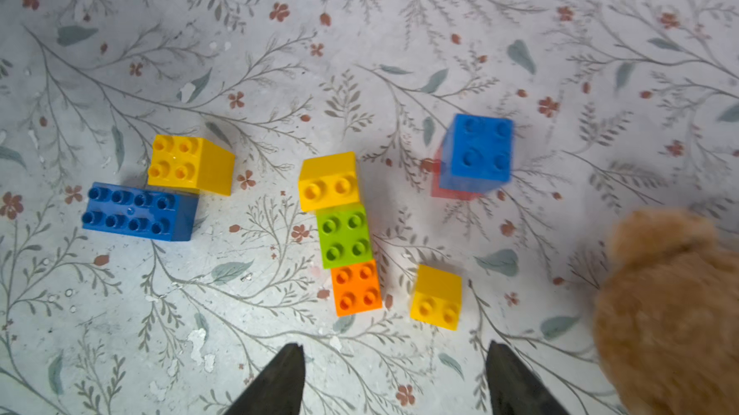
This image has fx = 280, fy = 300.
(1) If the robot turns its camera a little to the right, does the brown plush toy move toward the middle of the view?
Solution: yes
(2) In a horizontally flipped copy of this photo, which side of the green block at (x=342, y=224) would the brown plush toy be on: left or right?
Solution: left
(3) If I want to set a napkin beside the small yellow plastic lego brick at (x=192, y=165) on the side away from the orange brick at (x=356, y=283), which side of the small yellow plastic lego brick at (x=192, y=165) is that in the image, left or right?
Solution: left
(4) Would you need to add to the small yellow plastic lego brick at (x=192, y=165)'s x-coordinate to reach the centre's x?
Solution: yes
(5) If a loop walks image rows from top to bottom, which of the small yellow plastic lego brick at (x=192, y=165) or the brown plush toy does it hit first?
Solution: the small yellow plastic lego brick
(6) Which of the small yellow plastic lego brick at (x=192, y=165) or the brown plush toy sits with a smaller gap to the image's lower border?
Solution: the brown plush toy
